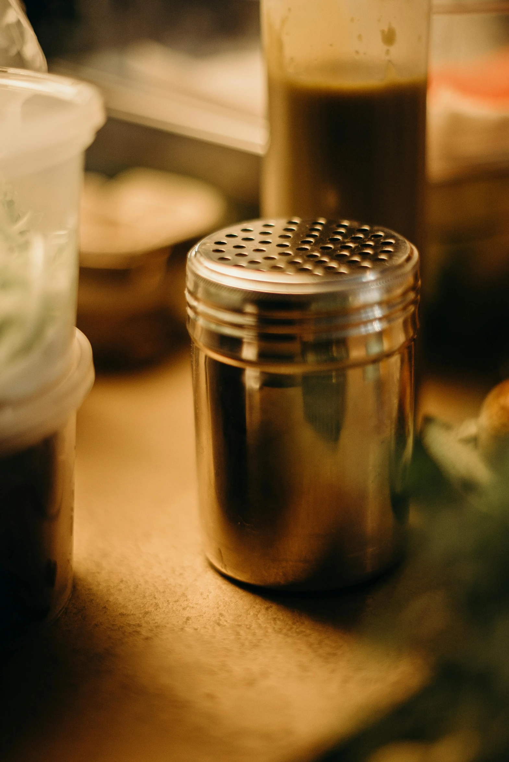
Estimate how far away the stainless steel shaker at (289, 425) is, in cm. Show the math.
Endpoints: (296, 216), (296, 589)
Physical span ≈ 10.6 cm
Span in pixels = 589 − 216 = 373 px
Focal length ≈ 1580 px
Depth = focal length × physical span / span in pixels = 1580 × 10.6 / 373 = 44.9 cm
